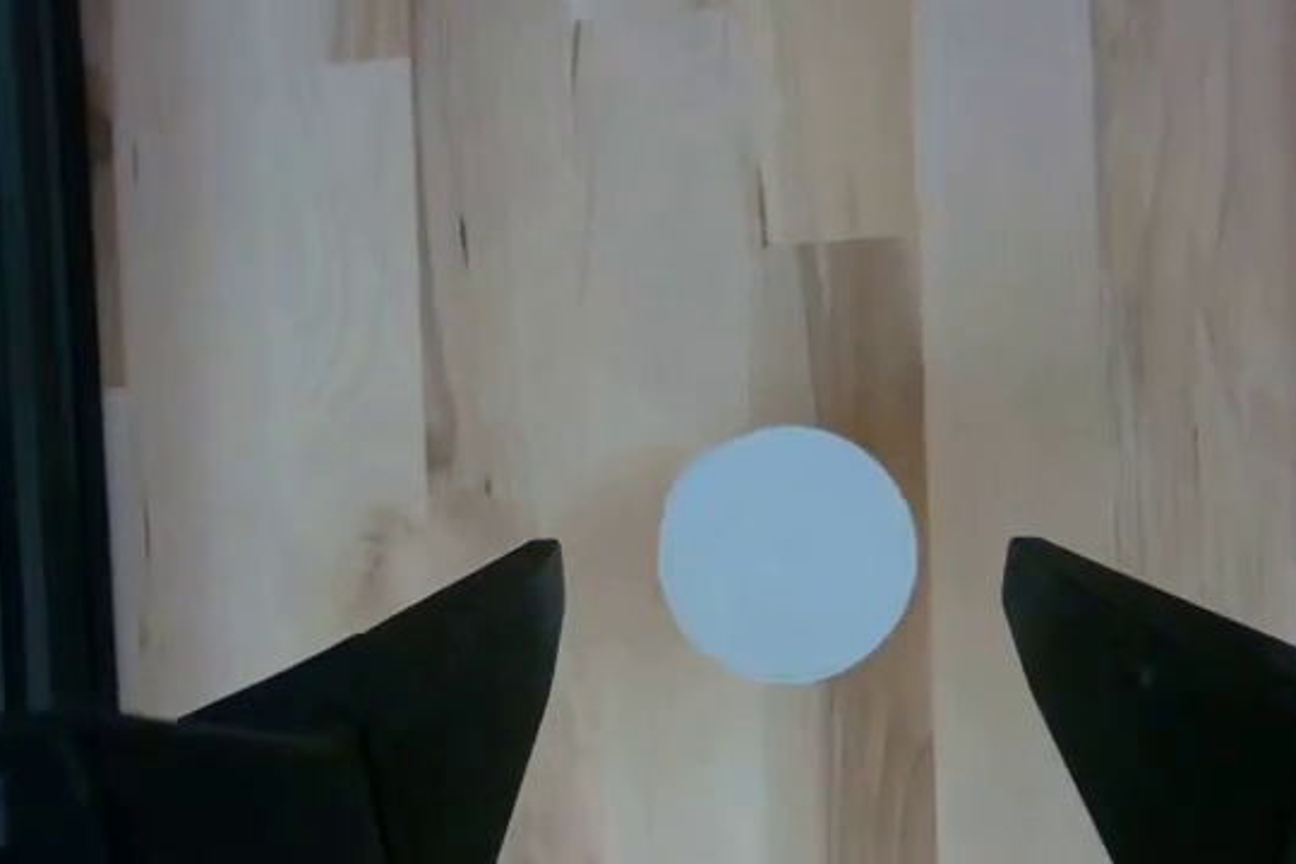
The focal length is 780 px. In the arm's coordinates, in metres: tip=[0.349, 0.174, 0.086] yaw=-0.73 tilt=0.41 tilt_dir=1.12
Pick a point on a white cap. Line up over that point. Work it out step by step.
White cap: pixel (788, 555)
Where the gripper would land: (798, 557)
Gap right in the image ≈ -0.002 m
Gap up in the image ≈ 0.001 m
Image right, in the arm's axes = (cos(yaw), sin(yaw)) = (cos(-0.73), sin(-0.73)) = (0.745, -0.667)
Image up, in the arm's axes = (-sin(yaw), cos(yaw)) = (0.667, 0.745)
Move = gap right × image right + gap up × image up = -0.002 × (0.745, -0.667) + 0.001 × (0.667, 0.745) = (-0.001, 0.002) m
Goal = tip + move = (0.349, 0.174) + (-0.001, 0.002) = (0.348, 0.176) m
Length of the move = √((-0.001)² + 0.002²) = 0.002 m
Lined up before the move (within 0.02 m)? 0.002 < 0.02, so yes
